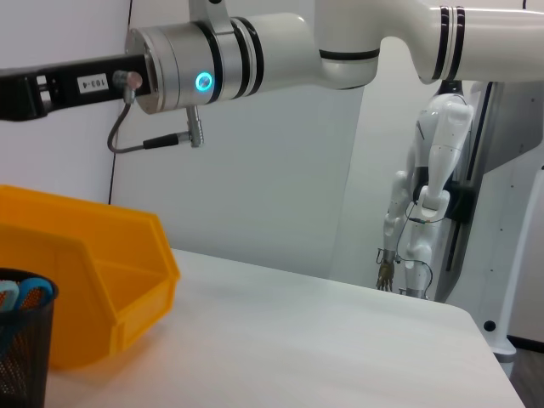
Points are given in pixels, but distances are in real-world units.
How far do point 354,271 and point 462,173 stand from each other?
0.847 meters

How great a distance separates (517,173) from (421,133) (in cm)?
37.1

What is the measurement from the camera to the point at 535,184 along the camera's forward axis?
1.864 metres

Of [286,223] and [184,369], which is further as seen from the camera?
[286,223]

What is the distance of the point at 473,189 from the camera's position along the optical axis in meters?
1.920

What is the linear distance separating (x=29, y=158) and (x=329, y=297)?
17.24 inches

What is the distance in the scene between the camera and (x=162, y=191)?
893 mm

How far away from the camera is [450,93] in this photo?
197.8cm

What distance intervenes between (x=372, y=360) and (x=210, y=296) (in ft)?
0.733

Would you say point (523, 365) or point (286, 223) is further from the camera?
point (523, 365)

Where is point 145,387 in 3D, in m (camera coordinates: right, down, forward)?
(-0.101, 0.152, 0.438)

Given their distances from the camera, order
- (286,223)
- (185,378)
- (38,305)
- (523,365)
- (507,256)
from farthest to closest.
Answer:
(523,365), (507,256), (286,223), (185,378), (38,305)

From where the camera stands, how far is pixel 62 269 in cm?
41.8

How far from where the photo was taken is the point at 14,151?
62.5cm

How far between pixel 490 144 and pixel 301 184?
1.295 meters

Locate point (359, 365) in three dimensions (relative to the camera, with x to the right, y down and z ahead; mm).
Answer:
(97, 166, 541)

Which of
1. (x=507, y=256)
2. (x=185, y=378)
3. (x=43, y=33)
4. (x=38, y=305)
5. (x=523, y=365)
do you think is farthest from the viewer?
(x=523, y=365)

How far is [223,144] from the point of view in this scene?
2.836ft

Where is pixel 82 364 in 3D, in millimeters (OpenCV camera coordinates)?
(-151, 131, 432)

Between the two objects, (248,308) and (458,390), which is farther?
(248,308)

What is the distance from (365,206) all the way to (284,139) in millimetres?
1793

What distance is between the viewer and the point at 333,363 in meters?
0.534

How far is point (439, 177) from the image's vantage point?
1.833 m
